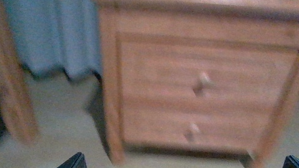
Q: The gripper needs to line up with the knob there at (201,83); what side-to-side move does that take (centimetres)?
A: That's 8.0 cm to the right.
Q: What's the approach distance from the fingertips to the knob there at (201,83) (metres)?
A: 0.415 m along the approach axis.
